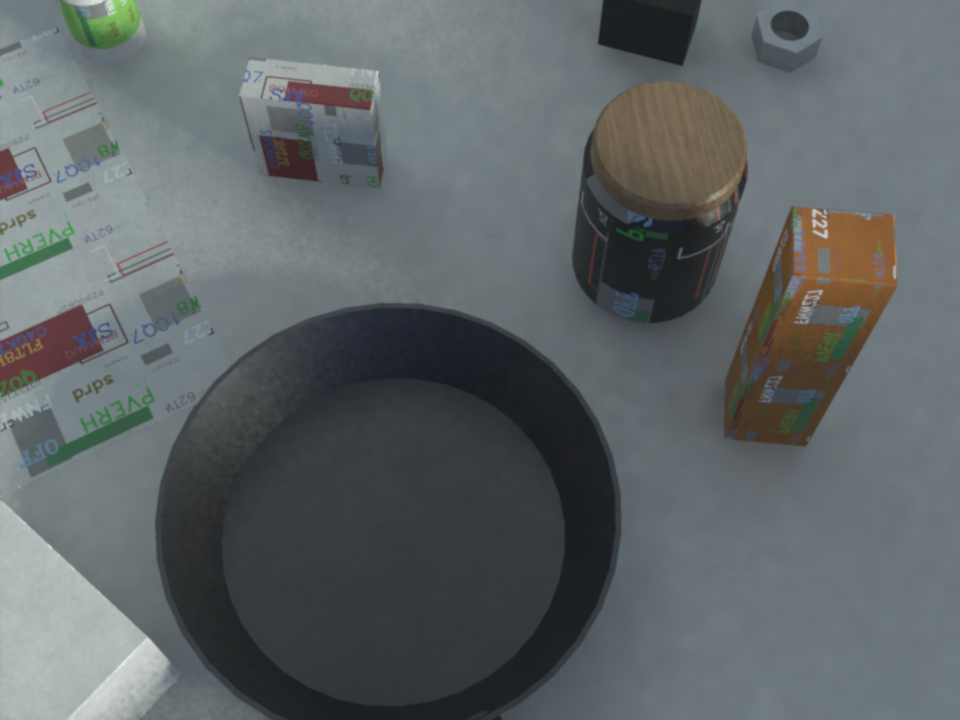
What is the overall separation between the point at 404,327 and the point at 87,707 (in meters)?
0.26

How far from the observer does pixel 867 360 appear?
2.540 ft

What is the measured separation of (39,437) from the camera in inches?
29.64

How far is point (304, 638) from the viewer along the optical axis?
2.292ft

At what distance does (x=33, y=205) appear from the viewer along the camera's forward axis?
32.33 inches

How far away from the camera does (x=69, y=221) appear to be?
81.6cm

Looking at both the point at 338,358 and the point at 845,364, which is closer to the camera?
the point at 845,364

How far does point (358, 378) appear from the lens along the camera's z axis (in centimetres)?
76.2

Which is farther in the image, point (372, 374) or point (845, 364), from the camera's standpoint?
point (372, 374)

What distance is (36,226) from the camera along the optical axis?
2.672ft

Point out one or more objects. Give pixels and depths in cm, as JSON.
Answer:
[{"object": "jar", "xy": [658, 200], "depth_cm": 67.4}, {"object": "nut", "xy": [793, 24], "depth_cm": 87.2}]

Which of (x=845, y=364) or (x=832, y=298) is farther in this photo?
(x=845, y=364)

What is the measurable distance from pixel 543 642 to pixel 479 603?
0.144 feet

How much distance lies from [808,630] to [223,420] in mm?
332

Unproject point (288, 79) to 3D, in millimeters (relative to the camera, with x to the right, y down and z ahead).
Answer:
(-109, -160, 763)

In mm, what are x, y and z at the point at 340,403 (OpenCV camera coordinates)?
(-79, 25, 758)

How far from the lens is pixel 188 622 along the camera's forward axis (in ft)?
2.18

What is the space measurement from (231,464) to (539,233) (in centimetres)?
23.3
